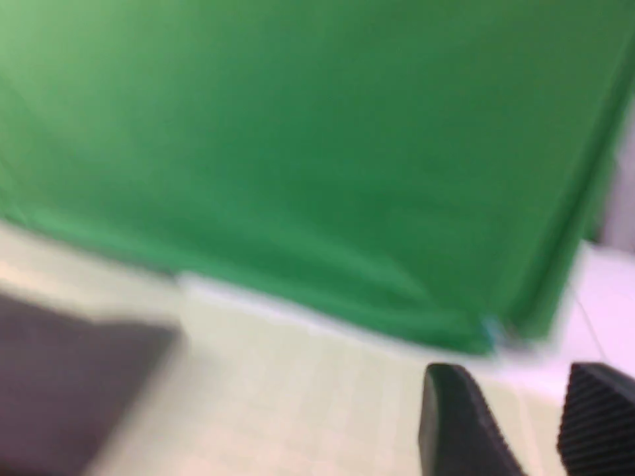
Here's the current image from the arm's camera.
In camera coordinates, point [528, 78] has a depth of 64 cm.
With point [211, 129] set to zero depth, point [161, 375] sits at -12 cm.
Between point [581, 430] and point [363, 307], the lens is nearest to point [581, 430].
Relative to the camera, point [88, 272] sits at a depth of 74 cm.
